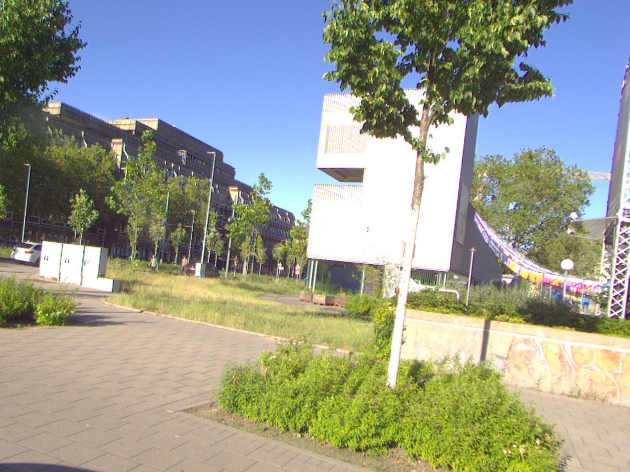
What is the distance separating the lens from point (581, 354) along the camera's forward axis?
803 centimetres

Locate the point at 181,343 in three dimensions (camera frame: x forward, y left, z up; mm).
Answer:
(8141, 2159, -1664)

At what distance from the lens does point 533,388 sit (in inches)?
323

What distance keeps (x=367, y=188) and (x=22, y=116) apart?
90.9 feet

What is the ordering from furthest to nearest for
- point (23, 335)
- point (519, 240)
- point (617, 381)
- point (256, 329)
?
point (519, 240)
point (256, 329)
point (617, 381)
point (23, 335)

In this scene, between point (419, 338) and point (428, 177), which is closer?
point (428, 177)

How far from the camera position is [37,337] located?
7.10 meters

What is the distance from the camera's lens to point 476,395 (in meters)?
5.09

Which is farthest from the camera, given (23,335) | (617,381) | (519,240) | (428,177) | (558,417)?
(519,240)

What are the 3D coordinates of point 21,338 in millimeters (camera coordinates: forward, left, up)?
(6804, 4093, -1378)

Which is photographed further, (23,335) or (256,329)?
(256,329)

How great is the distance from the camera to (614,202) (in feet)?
54.9

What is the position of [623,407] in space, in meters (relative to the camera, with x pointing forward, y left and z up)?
(7.66, -4.29, -2.34)

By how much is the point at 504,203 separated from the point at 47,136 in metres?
69.1

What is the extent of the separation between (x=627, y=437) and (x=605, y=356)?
2.25m

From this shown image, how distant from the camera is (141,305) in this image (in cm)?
1182

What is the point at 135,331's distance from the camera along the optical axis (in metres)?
8.58

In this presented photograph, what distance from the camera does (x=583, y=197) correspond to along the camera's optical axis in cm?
7124

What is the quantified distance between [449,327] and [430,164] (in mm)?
4119

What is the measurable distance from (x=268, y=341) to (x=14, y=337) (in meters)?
4.31

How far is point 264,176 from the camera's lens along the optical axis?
38211 millimetres

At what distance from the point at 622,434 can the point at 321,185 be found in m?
30.8

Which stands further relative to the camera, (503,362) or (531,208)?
(531,208)
